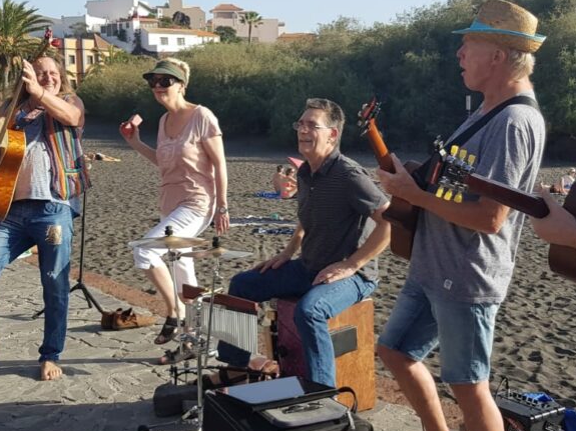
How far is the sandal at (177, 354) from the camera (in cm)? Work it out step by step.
Endpoints: (159, 359), (196, 349)
True size ≈ 23.6 cm
Apparent size = √((196 - 159)² + (359 - 349)²) = 38 px
Focal length ≈ 790 px
Distance from the camera = focal length × true size / apparent size = 790 × 23.6 / 38 = 490.6 cm
